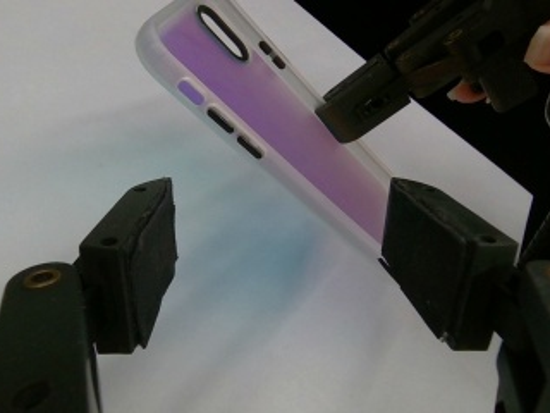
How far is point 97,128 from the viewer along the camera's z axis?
219 millimetres

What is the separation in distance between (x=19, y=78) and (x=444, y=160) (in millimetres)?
397

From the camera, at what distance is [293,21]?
1.509ft

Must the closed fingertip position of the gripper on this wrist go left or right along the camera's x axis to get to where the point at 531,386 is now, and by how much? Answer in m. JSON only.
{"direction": "right", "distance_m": 0.040}

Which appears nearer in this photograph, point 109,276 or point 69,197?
point 109,276

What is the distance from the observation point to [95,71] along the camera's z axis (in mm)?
246

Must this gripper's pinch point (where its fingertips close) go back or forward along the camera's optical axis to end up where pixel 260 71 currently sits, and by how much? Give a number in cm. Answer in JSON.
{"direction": "forward", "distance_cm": 5.5}

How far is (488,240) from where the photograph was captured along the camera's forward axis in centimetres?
7.9

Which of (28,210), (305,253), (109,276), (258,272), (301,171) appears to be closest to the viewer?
(109,276)

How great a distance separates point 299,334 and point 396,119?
305 mm

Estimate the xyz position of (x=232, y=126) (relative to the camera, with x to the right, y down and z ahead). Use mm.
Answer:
(-14, -26, 122)

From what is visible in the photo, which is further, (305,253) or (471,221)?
(305,253)

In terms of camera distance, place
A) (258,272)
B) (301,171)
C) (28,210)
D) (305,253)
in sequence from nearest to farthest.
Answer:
1. (301,171)
2. (28,210)
3. (258,272)
4. (305,253)

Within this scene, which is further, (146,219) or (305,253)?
(305,253)

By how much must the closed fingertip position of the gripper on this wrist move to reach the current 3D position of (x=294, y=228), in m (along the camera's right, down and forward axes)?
(0.008, 0.012, 0.136)

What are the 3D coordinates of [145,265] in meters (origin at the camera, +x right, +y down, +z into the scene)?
(-0.029, 0.013, 0.082)

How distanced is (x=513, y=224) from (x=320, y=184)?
34.0 centimetres

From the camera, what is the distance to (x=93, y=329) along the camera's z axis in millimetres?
73

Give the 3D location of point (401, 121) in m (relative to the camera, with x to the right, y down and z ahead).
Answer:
(0.143, -0.097, 0.429)

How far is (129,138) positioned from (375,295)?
0.186m

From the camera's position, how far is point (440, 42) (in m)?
0.153

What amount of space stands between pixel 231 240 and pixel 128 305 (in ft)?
0.464

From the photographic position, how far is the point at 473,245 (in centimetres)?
7.6

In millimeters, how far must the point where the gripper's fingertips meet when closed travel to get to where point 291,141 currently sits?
54

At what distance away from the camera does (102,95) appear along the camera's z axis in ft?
0.776

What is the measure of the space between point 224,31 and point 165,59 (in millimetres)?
55

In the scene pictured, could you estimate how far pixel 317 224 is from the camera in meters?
0.260
